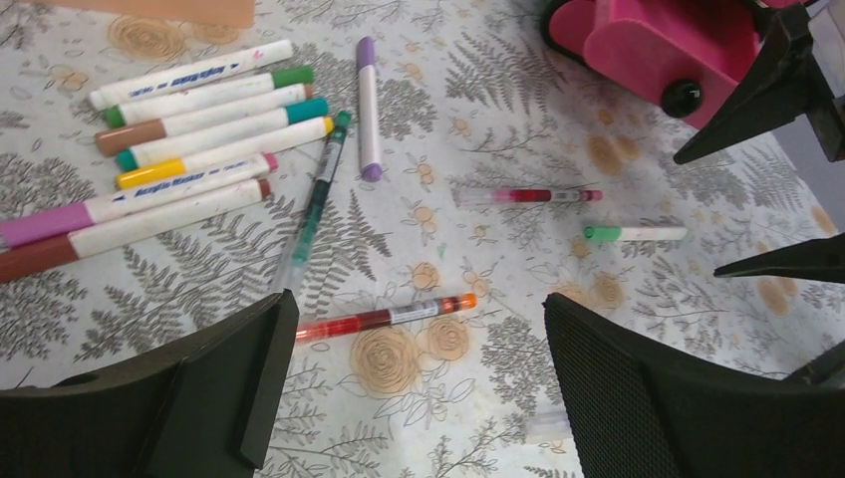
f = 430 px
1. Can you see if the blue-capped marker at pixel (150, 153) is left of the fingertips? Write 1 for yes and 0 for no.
1
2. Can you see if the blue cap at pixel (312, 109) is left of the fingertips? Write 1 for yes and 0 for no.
1
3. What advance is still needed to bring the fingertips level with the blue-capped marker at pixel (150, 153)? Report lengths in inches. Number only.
3.7
